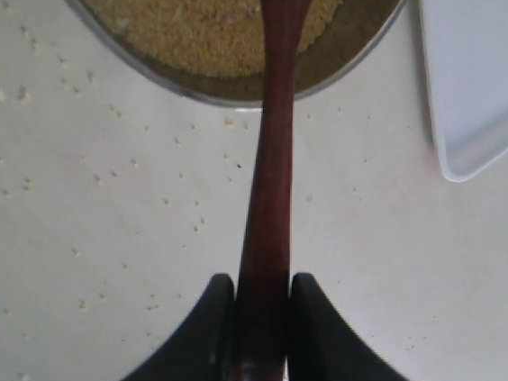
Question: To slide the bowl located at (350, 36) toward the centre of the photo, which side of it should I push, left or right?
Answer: right

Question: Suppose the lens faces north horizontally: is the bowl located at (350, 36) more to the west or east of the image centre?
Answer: east

